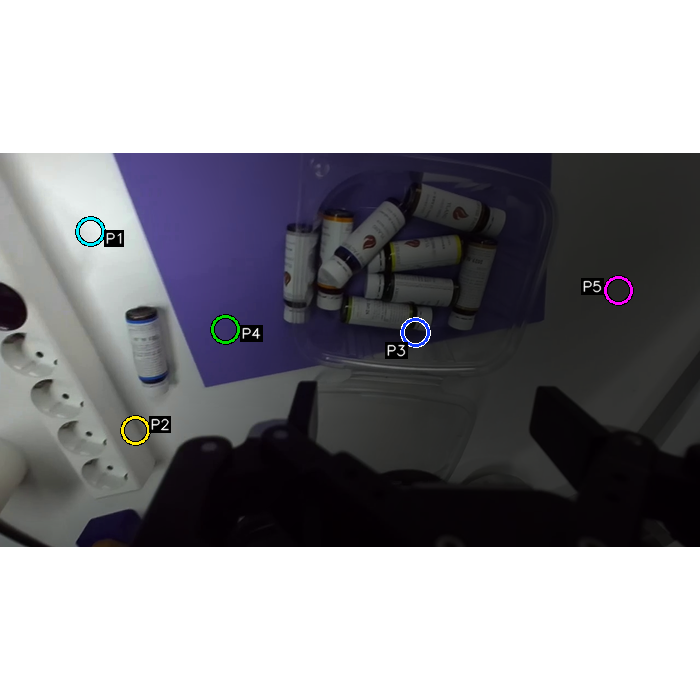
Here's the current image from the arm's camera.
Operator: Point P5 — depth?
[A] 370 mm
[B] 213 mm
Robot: A
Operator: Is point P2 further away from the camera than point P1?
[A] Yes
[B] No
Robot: A
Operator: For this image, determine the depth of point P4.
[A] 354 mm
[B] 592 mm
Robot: A
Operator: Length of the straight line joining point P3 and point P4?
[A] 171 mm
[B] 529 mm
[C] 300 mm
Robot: A
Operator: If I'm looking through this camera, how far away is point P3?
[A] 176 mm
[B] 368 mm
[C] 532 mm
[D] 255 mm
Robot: B
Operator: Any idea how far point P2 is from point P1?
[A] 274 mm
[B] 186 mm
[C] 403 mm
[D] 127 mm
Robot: B
